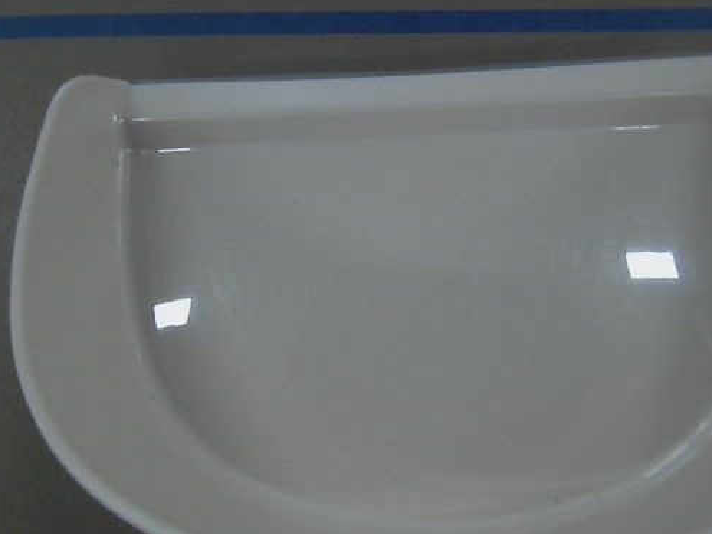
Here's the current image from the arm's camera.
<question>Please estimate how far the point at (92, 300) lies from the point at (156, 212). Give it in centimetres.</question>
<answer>3.9 cm</answer>
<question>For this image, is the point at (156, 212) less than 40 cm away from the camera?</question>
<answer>Yep</answer>
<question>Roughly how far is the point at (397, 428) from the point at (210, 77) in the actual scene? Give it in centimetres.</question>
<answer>15.0 cm</answer>
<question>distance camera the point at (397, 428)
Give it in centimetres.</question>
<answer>21.8 cm</answer>
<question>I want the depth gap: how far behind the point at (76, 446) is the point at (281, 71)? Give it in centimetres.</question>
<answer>7.1 cm</answer>
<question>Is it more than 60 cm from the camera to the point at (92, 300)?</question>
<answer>Nope</answer>
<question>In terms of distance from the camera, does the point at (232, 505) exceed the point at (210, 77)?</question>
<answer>Nope</answer>
